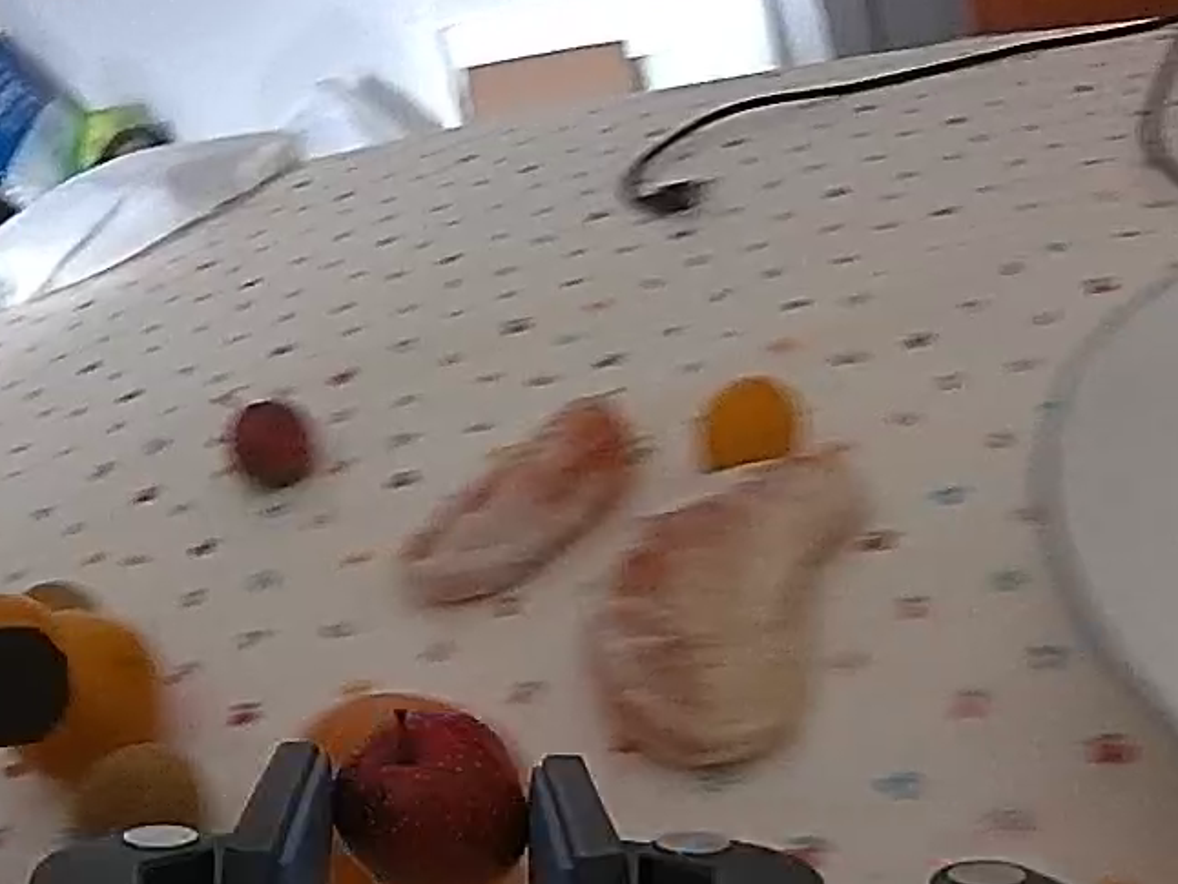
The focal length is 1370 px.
Tell me the width of the small red apple at pixel [425, 810] in the real world. I need it in inches.
about 0.7 in

Pick the farther one: the small red apple at pixel [425, 810] or the small red fruit at pixel [274, 447].
the small red fruit

